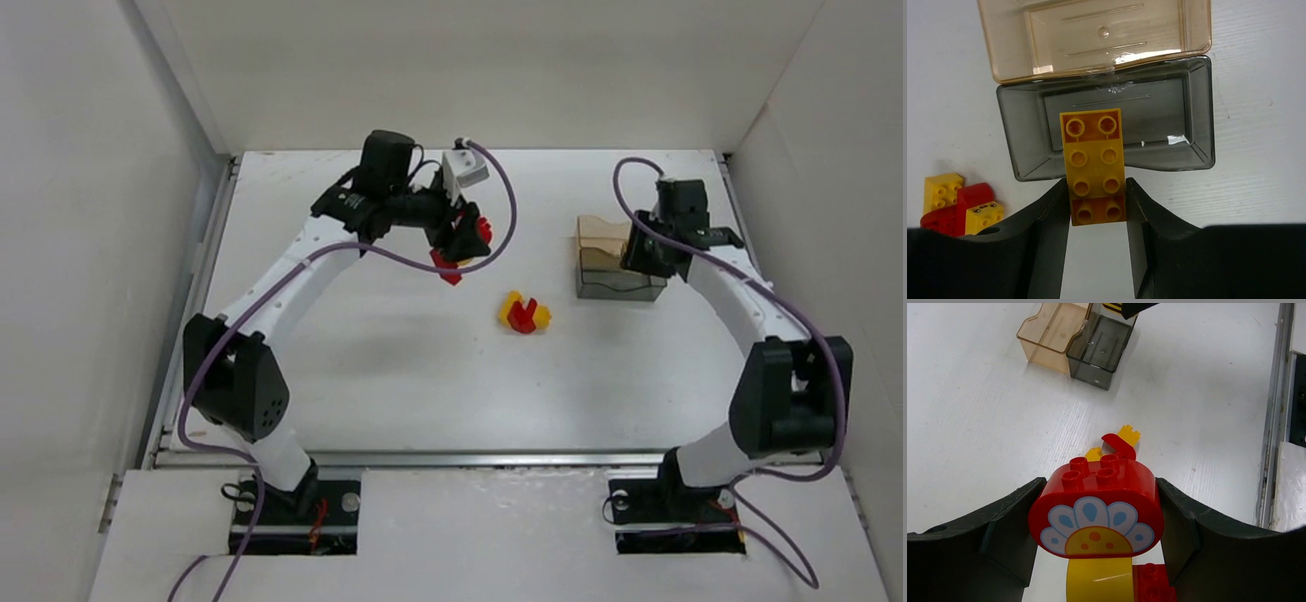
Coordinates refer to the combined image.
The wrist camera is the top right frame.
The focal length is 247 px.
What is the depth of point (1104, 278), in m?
0.295
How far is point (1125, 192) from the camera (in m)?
0.134
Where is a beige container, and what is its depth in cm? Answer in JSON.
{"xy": [1007, 43], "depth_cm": 20.3}
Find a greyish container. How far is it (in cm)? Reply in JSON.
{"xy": [1026, 146], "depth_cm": 22.1}
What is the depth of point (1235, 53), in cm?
21.7
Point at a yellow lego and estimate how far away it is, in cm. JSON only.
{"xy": [1094, 163], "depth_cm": 13.5}
